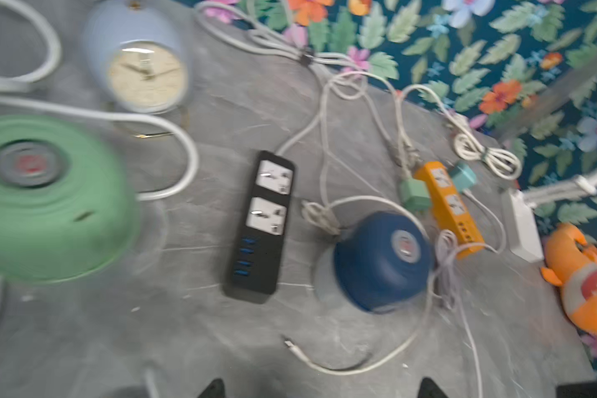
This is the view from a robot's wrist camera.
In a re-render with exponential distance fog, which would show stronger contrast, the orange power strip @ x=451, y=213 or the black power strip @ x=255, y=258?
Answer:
the black power strip
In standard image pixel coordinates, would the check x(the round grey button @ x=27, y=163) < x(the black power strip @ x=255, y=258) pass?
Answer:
yes
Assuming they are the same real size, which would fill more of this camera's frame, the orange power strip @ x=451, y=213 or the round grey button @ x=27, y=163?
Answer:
the round grey button
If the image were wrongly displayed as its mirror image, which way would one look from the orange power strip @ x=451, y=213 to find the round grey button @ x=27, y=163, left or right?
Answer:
right
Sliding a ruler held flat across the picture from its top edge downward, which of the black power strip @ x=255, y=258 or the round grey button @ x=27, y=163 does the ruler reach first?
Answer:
the round grey button
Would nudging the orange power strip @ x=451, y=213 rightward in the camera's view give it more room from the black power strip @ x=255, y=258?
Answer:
yes
